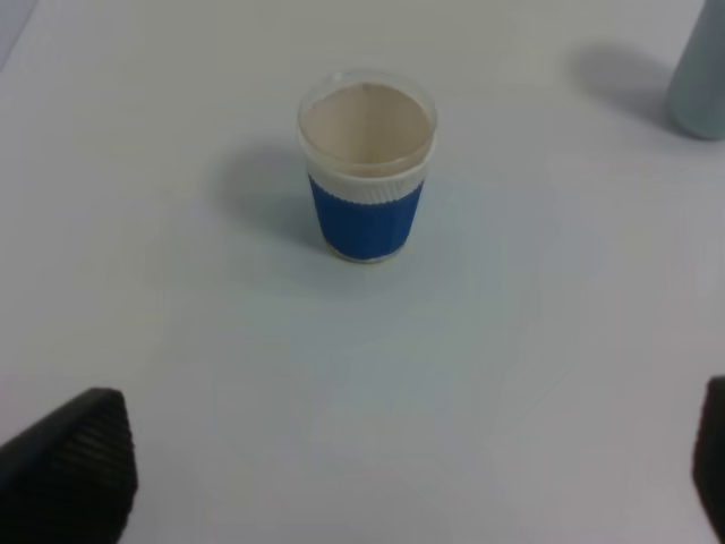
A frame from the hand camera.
- the depth at the blue-sleeved cup near [368, 167] in mm? Roughly is fine. Answer in a sentence.
- That's 342 mm.
- Guess how far the point at [493, 487] is from the lens. Give it in mm. Roughly is fine. Tell me briefly.
- About 337 mm.
- the point at [579, 22] or the point at [614, 379] nearer to camera
Tell me briefly.
- Looks like the point at [614, 379].
- Where along the depth axis is the point at [278, 425], counting from the camera in mm? Roughly is fine. Answer in a sentence.
- I'd estimate 358 mm.
